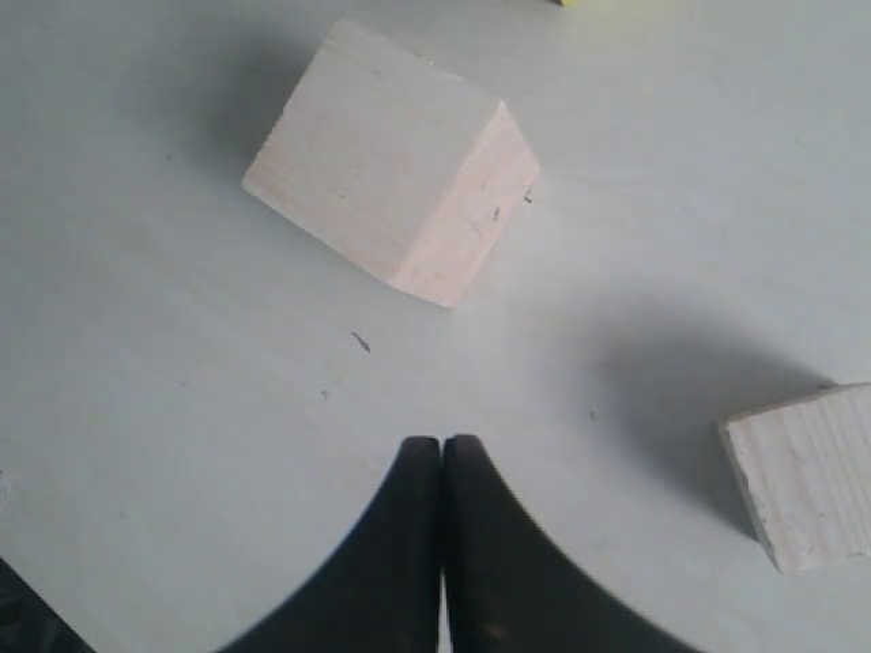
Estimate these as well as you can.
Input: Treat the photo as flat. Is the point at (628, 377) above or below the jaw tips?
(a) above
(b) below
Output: a
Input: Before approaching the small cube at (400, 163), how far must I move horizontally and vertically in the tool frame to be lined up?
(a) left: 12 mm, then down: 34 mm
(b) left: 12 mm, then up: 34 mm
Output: b
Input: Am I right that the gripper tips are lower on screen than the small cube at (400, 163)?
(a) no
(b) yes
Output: b
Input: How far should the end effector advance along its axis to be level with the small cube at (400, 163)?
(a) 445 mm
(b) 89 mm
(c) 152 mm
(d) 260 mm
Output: c
